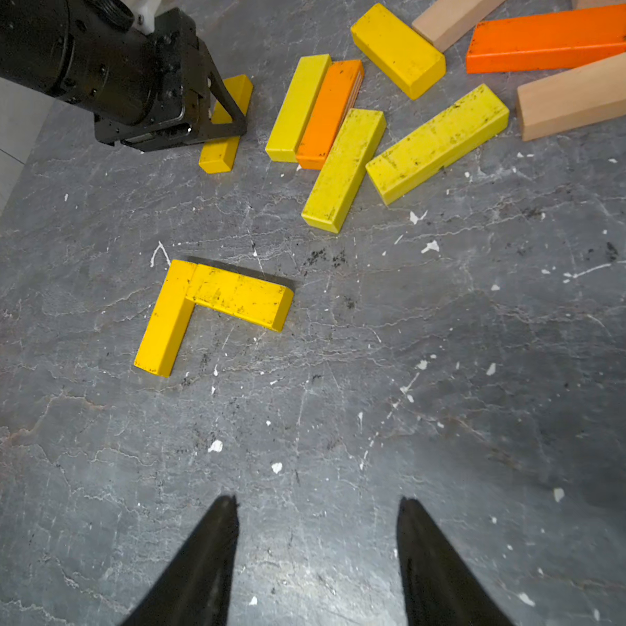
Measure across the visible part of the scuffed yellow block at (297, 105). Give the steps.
Physical size ~ 9.5 cm
Edges: (279, 161), (315, 55)
Apparent size = sqrt((315 - 279)**2 + (161 - 55)**2) = 112 px
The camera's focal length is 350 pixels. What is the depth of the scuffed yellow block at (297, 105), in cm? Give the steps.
Distance from the camera = focal length * physical size / apparent size = 350 * 9.5 / 112 = 29.7 cm
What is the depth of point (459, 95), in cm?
25.3
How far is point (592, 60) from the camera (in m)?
0.21
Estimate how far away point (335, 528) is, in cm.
20.5
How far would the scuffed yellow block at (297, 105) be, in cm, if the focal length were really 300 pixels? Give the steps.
Distance from the camera = focal length * physical size / apparent size = 300 * 9.5 / 112 = 25.4 cm
